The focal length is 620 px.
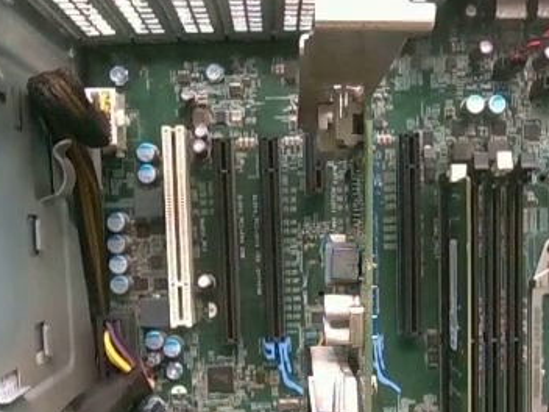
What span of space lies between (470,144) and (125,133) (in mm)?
151

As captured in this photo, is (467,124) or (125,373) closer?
(125,373)

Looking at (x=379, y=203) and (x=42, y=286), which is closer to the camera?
(x=42, y=286)

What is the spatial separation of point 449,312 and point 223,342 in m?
0.10

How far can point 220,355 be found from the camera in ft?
0.90

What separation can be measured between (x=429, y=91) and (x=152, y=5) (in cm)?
12.4

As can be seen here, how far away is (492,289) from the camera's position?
0.896 ft

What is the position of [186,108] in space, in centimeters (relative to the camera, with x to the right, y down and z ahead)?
(-3.8, -4.2, 27.9)

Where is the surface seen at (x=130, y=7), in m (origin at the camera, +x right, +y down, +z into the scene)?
(-0.053, -0.072, 0.237)

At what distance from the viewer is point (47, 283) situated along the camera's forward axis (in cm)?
22.9

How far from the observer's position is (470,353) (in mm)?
268

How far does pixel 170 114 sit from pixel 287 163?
5.6 centimetres

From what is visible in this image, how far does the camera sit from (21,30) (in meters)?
0.22

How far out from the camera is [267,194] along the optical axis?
273 mm

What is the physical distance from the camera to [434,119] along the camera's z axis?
0.915 ft

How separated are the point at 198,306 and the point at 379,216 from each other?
0.09 metres

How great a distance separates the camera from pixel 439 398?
10.78 inches

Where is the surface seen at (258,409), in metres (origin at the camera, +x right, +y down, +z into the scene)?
(-0.008, 0.093, 0.274)

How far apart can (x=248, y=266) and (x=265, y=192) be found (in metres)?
0.03

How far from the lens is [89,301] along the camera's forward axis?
27.2cm
